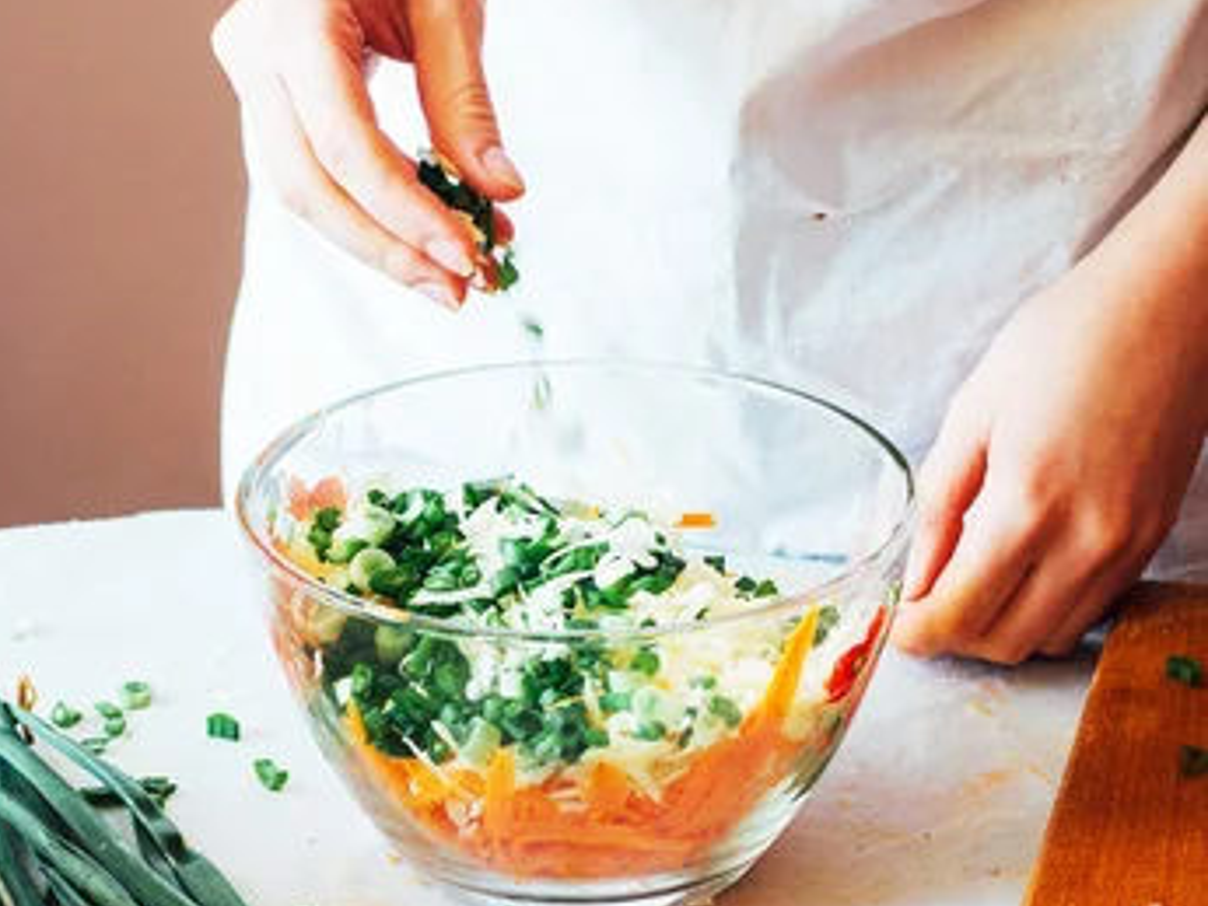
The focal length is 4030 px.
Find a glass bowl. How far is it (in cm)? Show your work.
Pixel: (604, 627)
Edges: (267, 613), (884, 620)
Apparent size = sqrt((884 - 267)^2 + (620 - 613)^2) = 617 px
Physical size ≈ 20.3 cm
Depth = focal length * physical size / apparent size = 4030 * 20.3 / 617 = 132.6 cm
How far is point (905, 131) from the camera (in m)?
1.544
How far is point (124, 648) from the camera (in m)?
1.555
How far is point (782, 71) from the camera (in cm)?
153.3
